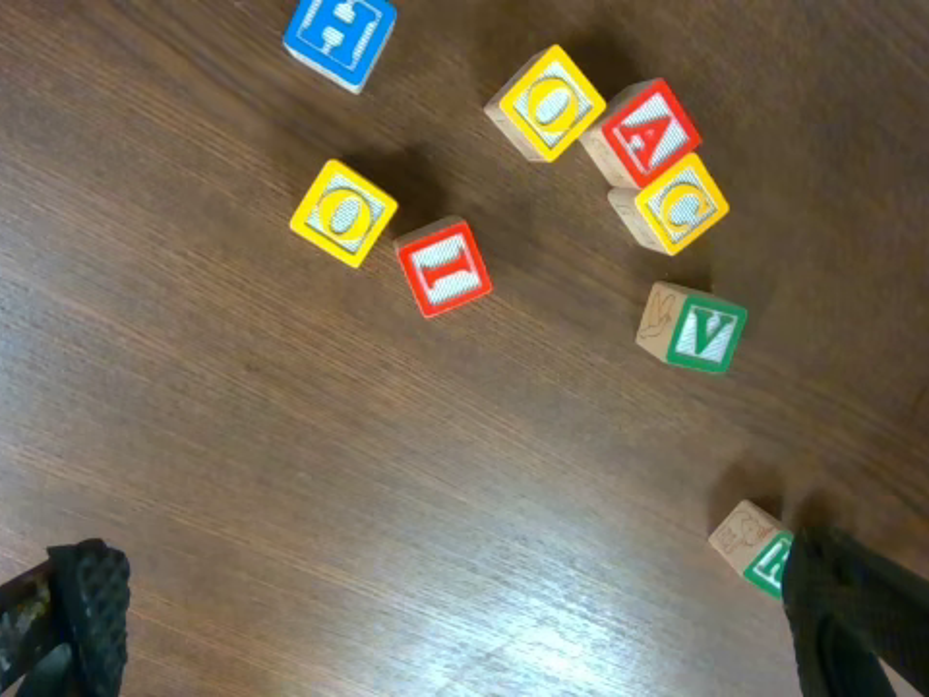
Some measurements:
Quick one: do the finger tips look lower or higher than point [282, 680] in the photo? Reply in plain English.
In the photo, the finger tips appear higher than point [282, 680].
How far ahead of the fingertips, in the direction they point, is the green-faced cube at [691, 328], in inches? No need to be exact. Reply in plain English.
Measured along the approach axis, the fingertips are short of the green-faced cube at [691, 328] by 7in.
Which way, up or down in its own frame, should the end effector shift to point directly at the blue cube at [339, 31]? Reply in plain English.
In the end effector's frame, the vertical direction toward the blue cube at [339, 31] is up.
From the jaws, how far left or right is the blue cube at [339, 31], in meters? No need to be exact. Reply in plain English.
Seen from the wrist camera, the blue cube at [339, 31] is offset from the fingertips by 0.03m left.
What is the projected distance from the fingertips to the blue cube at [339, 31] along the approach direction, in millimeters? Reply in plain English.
In the pointing direction, the distance still to close between the jaws and the blue cube at [339, 31] is 172mm.
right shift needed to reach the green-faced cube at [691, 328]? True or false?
true
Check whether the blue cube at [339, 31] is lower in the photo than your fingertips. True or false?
False.
